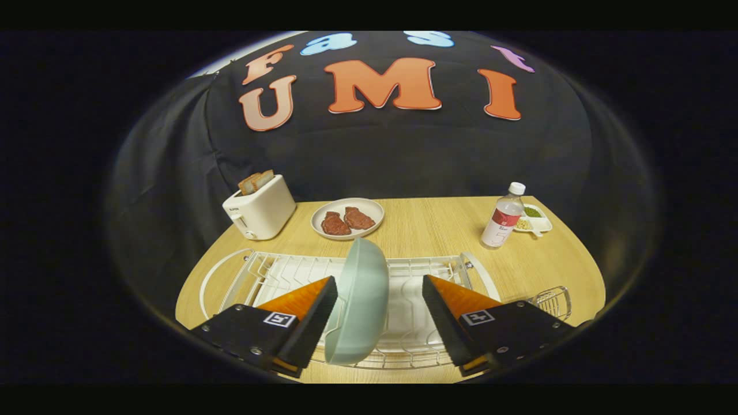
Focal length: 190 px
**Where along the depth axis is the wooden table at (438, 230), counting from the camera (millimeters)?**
450

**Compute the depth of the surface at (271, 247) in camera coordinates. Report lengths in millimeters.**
457

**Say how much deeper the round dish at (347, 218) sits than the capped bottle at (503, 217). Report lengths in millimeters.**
211

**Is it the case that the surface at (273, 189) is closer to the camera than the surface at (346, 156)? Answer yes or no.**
yes

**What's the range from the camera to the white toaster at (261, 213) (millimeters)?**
433

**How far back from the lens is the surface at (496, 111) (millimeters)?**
394

